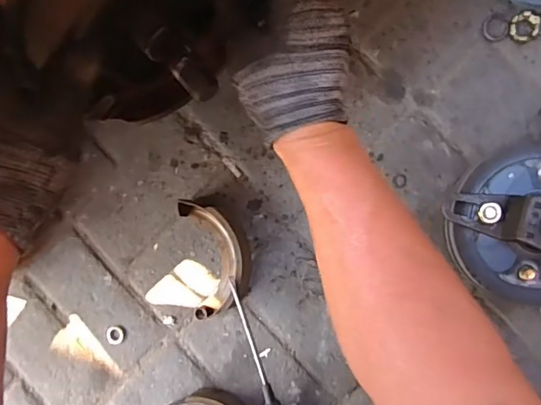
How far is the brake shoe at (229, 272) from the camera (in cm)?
58.2
